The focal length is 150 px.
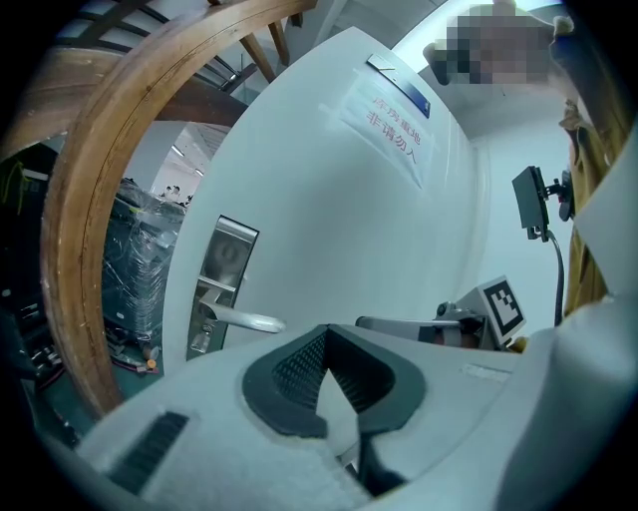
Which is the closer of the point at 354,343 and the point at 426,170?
the point at 354,343

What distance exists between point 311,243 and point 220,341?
24.5 cm

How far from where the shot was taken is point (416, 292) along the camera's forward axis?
393 mm

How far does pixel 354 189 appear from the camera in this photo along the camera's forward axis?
0.284 meters

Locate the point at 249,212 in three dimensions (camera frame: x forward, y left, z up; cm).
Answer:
(22.4, 11.2, 6.7)

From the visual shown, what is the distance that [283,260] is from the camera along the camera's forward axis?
0.830ft

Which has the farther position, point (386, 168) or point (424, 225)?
point (424, 225)

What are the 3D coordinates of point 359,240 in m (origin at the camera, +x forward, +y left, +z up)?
(0.301, -0.081, 0.028)

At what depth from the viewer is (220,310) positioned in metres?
0.176

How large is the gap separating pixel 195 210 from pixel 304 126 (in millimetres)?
241

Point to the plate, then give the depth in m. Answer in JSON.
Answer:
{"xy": [221, 264], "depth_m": 0.214}

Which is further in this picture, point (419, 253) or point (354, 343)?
point (419, 253)

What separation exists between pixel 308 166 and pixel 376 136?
0.647ft

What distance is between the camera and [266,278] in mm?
246

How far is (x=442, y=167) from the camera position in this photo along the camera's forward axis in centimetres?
39.0

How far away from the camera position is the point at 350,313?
316 mm

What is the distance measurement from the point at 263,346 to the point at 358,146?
364 mm

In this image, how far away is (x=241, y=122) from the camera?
19.3cm
